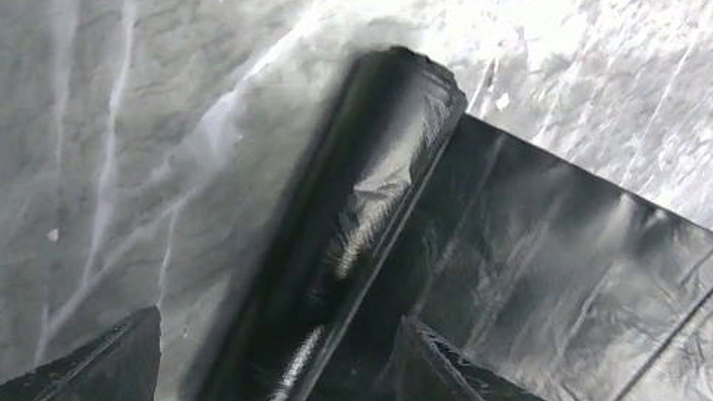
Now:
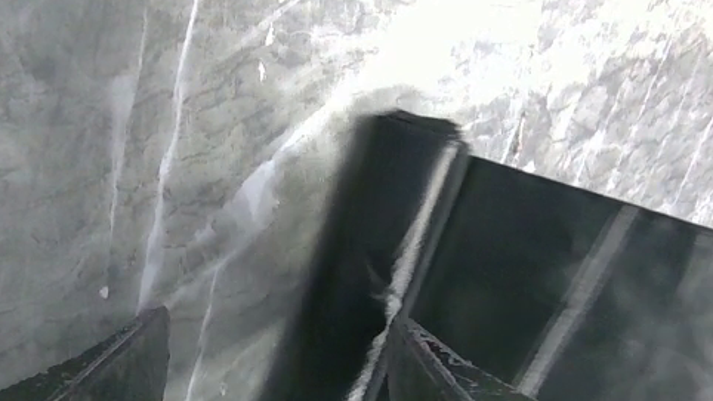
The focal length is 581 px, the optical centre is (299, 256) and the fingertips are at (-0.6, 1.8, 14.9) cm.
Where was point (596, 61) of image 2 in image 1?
out of view
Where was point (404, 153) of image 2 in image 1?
[394, 93]
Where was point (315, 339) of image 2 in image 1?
[281, 288]
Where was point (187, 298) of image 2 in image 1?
[144, 239]
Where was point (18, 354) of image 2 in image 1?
out of view
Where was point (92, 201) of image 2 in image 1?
[35, 137]
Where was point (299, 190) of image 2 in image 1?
[263, 123]
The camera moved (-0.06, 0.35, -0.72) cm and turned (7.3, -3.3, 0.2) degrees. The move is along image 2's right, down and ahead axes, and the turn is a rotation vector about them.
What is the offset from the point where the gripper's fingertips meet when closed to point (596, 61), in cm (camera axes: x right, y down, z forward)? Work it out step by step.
Match in image 1: out of view, so can't triangulate
Estimated depth ≈ 22.7 cm
Right of the camera ≈ 11.8 cm
Down from the camera ≈ -7.7 cm
Offset = (right, down, depth) - fingertips = (11.8, -7.7, 22.7) - (-0.6, 1.8, 14.9) = (12.4, -9.5, 7.8) cm
Would the fingertips close on that exact spot? no
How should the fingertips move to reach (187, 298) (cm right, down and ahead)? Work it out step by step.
Match in image 1: (144, 239)
Lens distortion: small
Without the rotation = (144, 239) rotated by (-7.3, 3.3, -0.2) degrees = (179, 313)
Parallax in y = 313 - 298 = 15 px
Pixels from centre = 313 - 256 = 57 px
Depth = (focal length × move down - pixels from centre × move ahead) / parallax = (581 × 0.35 - 57 × (-0.72)) / 15 = (203.35 - (-41.04)) / 15 = 244.39 / 15 = 16.3 cm
Right of the camera = (x - centre x) × depth / focal length = (187 - 299) × 16.3 / 581 = -3.1 cm
Down from the camera = (y - centre y) × depth / focal length = (298 - 256) × 16.3 / 581 = 1.2 cm
Offset = (right, down, depth) - fingertips = (-3.1, 1.2, 16.3) - (-0.6, 1.8, 14.9) = (-2.5, -0.6, 1.4) cm
Would the fingertips close on that exact spot? maybe
